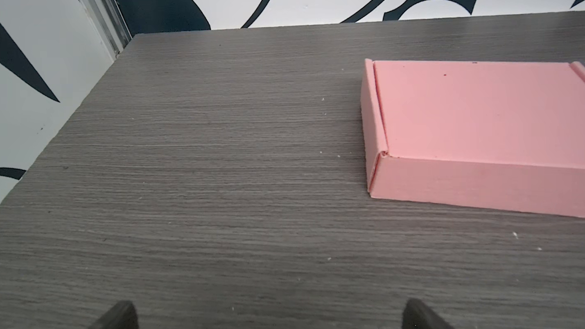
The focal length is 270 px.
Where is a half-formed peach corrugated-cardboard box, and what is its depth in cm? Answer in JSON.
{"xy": [519, 137], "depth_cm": 16.8}
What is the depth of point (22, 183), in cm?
24.8
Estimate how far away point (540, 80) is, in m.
0.199
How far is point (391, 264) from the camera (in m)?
0.170
